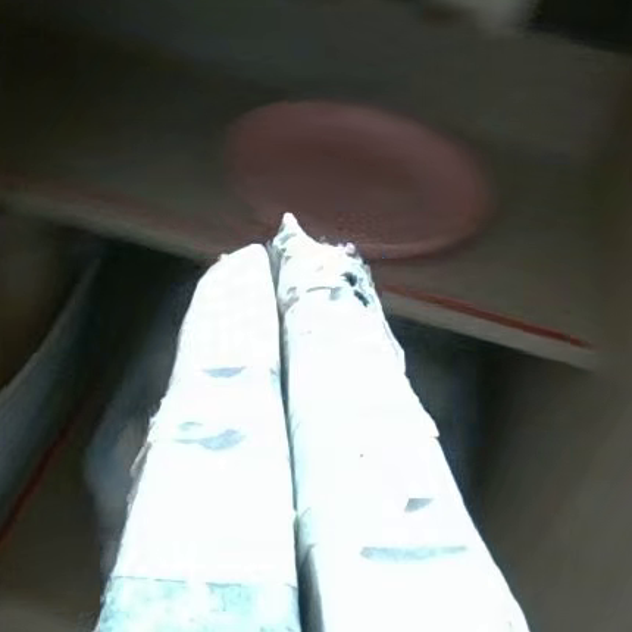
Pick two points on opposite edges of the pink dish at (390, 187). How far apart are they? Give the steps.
True size ≈ 20.1 cm
Edges: (229, 140), (486, 216)
Size in pixels = sqrt((486 - 229)^2 + (216 - 140)^2) = 268 px
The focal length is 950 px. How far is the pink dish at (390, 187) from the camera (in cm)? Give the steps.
Distance from the camera = focal length * true size / size in pixels = 950 * 20.1 / 268 = 71.2 cm
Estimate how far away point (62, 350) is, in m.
0.957
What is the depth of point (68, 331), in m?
0.960
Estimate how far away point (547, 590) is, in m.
0.587
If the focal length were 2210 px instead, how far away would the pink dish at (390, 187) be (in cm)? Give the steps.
Distance from the camera = focal length * true size / size in pixels = 2210 * 20.1 / 268 = 165.8 cm
